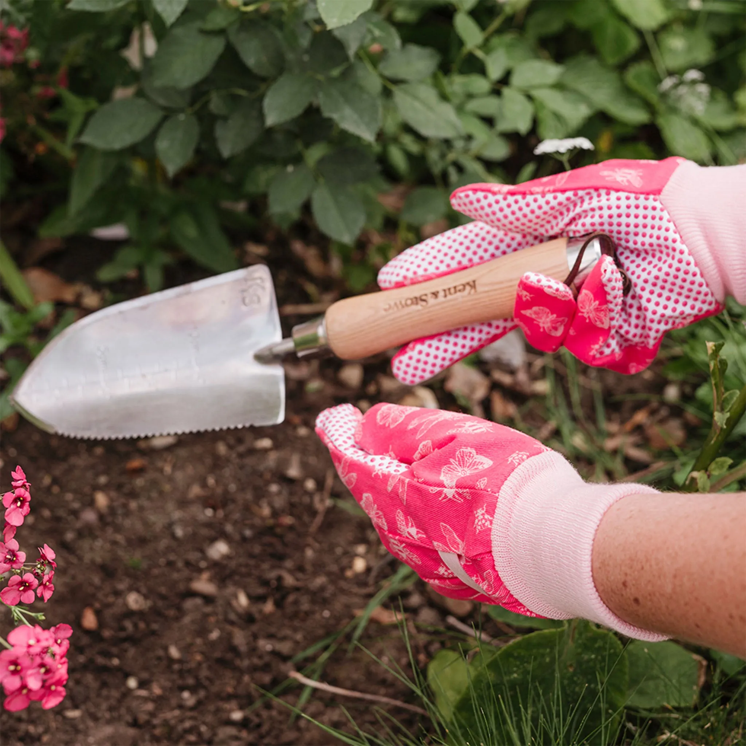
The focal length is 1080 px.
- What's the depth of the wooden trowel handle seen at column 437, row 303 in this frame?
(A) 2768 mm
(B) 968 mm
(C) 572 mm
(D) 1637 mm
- C
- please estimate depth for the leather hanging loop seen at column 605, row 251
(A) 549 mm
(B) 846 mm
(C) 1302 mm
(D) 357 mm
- A
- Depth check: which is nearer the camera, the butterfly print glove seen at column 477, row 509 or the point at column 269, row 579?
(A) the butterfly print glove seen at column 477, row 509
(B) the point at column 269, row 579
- A
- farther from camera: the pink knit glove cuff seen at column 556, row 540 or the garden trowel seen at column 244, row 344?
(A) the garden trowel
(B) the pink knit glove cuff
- A
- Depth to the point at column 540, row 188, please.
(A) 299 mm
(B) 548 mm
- B
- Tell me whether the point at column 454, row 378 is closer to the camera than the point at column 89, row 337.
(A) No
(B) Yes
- A
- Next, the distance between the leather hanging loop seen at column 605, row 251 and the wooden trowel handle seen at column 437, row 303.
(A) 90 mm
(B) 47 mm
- A
